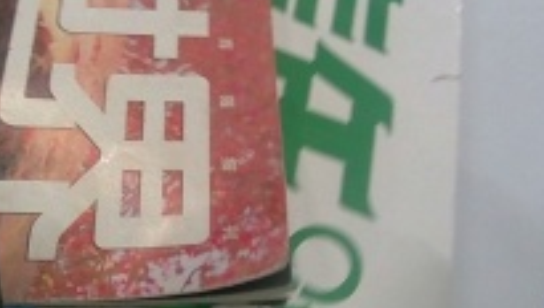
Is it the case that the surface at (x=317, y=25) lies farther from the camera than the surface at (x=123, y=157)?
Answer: Yes
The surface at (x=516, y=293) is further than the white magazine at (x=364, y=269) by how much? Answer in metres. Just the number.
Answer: 0.029
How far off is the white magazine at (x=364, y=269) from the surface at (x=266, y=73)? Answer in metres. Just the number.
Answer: 0.046
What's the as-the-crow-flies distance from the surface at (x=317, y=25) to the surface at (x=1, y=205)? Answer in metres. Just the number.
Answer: 0.082
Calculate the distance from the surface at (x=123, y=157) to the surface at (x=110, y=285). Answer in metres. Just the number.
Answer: 0.025
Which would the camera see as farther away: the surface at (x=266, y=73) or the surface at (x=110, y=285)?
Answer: surface at (x=266, y=73)
